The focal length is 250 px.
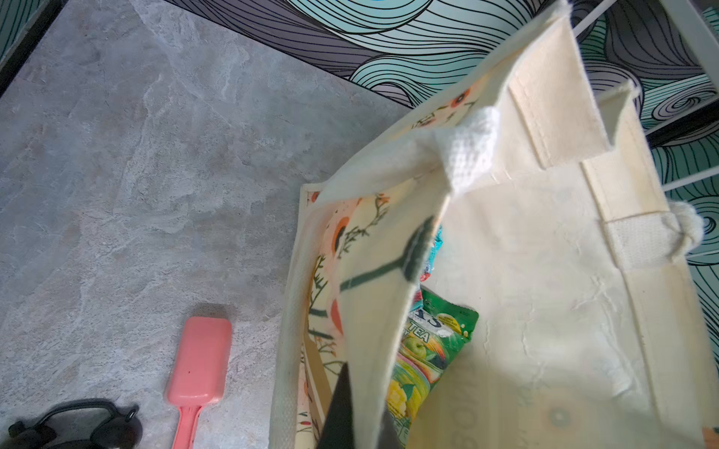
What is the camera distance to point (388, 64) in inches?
20.04

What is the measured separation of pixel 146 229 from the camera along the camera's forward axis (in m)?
0.291

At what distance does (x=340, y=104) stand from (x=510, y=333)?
433 mm

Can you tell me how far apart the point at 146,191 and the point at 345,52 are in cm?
40.8

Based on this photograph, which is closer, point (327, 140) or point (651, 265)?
point (651, 265)

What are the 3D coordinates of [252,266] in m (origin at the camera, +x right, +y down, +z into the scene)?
(-0.130, 0.042, 0.325)

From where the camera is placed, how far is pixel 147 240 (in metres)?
0.288

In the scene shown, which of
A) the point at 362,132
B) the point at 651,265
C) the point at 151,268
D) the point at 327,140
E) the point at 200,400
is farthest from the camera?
the point at 362,132

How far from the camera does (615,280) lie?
0.692 feet

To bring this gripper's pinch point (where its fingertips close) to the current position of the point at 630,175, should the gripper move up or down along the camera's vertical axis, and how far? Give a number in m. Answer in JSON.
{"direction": "up", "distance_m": 0.086}

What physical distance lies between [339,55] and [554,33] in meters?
0.476

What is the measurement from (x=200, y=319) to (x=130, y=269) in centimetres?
9.5

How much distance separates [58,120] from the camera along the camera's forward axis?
0.291 meters

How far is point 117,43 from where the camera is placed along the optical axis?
34.6 cm

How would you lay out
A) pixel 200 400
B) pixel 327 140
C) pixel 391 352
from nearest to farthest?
pixel 391 352 < pixel 200 400 < pixel 327 140

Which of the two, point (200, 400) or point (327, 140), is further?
point (327, 140)

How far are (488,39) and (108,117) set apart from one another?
607mm

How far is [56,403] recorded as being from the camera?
8.79 inches

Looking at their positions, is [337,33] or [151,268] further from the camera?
[337,33]

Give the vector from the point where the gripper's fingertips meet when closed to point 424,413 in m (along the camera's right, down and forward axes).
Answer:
(0.071, 0.116, 0.153)

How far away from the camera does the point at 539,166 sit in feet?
0.501

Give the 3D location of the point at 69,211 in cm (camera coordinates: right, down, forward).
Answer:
(-30.3, -2.0, 26.9)

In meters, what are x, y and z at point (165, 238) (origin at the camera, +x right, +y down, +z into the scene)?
(-0.221, 0.008, 0.296)

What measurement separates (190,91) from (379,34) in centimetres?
33.6

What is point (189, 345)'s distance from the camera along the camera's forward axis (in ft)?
0.824

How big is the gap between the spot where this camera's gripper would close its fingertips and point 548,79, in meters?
0.150

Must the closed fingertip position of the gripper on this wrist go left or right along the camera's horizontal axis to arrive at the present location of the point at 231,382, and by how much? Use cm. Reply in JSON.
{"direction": "left", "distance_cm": 13.4}
